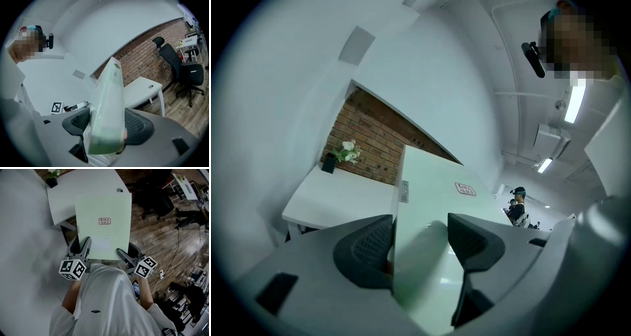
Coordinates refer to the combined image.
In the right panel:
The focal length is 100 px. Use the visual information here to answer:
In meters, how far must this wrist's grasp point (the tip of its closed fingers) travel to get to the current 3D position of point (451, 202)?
0.036

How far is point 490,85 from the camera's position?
1.382m

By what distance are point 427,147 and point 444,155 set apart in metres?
0.364

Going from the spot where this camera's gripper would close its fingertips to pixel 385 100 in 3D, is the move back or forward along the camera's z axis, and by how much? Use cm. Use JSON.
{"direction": "forward", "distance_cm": 55.5}

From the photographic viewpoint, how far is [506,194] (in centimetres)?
402.6

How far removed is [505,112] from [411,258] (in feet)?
10.104

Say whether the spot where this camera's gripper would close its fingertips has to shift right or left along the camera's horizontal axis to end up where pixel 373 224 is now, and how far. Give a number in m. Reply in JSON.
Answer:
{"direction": "left", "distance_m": 0.045}

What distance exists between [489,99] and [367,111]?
207.8cm

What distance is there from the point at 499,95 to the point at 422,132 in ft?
6.860

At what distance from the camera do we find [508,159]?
3.480m

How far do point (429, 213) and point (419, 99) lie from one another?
95.5 cm

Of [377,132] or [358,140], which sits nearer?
[358,140]

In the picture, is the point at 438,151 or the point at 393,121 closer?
the point at 393,121

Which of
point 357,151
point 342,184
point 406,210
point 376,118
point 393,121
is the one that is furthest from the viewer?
point 393,121

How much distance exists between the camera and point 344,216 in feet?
1.302

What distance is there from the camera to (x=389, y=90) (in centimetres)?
64.2

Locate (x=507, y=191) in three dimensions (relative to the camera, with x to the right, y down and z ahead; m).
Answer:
(4.240, 1.256, 3.992)

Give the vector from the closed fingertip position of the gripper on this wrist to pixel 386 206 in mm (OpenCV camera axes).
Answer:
(-277, 253, 578)

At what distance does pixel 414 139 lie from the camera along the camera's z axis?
1095 mm

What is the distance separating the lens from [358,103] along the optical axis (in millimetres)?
664

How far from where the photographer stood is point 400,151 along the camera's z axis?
3.426ft

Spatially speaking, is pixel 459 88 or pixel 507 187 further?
pixel 507 187

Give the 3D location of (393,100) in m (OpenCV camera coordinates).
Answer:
(-0.229, -0.525, 0.693)

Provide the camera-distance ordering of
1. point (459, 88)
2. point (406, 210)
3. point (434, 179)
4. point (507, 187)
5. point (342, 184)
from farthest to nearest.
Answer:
1. point (507, 187)
2. point (459, 88)
3. point (342, 184)
4. point (434, 179)
5. point (406, 210)

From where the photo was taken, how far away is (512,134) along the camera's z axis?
2306mm

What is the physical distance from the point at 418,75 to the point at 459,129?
0.809 m

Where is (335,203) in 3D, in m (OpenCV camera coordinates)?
(-0.478, 0.208, 0.427)
